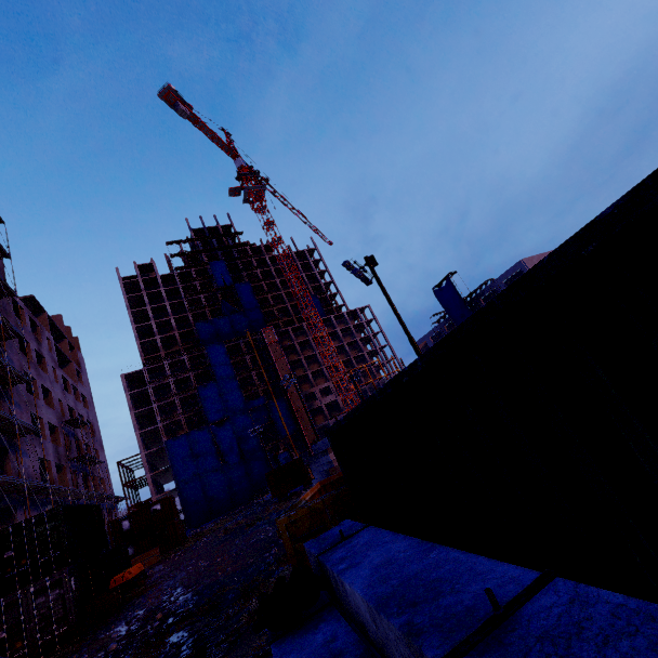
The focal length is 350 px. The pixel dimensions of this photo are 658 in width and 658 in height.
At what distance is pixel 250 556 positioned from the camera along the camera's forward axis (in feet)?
44.0

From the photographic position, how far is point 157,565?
89.4 ft

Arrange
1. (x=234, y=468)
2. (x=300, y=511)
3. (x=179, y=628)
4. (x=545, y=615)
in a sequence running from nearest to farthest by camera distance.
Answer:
(x=545, y=615), (x=300, y=511), (x=179, y=628), (x=234, y=468)

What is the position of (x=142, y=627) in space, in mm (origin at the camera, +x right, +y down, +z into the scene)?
(-5988, 9596, 11174)

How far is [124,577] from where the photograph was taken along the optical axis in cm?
1730

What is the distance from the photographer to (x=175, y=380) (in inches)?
2815

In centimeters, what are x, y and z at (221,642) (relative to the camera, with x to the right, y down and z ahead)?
(-219, 639, 708)

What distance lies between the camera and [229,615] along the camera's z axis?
832cm

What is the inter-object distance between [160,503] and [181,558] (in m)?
14.8

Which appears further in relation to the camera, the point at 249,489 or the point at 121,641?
the point at 249,489

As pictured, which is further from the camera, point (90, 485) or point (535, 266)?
point (90, 485)

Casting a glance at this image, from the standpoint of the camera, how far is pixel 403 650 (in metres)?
1.62

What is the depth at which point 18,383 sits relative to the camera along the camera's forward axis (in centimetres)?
2641

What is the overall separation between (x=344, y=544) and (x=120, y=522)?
42.2 m

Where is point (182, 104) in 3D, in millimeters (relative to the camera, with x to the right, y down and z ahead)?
(-30617, -46853, 72245)

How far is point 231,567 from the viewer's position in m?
12.9

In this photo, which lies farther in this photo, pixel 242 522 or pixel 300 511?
pixel 242 522

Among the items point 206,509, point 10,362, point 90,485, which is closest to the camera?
point 10,362

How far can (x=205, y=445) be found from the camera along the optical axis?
6537 cm

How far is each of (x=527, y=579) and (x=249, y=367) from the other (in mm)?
77723

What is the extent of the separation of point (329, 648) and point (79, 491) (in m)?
38.4

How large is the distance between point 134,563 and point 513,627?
37578mm

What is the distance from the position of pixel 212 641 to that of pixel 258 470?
63.5 m
